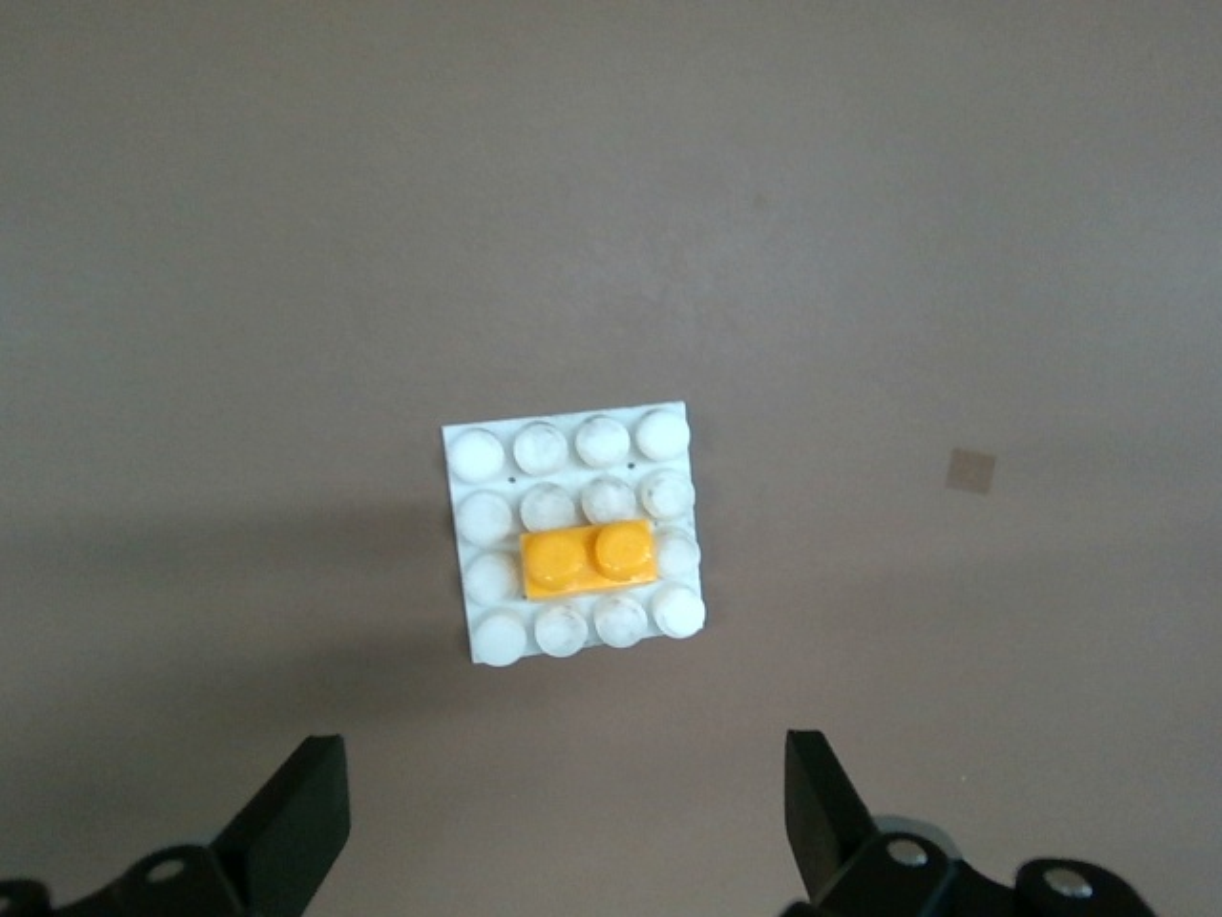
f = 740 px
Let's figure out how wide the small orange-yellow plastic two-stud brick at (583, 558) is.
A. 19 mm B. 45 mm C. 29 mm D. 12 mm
C
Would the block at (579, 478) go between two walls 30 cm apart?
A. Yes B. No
A
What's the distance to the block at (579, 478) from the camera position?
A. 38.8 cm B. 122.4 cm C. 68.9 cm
A
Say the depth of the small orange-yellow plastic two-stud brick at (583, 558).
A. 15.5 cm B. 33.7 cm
B
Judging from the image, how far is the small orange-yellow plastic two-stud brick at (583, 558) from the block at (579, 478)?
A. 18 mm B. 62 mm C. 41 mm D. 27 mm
B
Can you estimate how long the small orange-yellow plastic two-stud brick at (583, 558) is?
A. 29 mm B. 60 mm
B
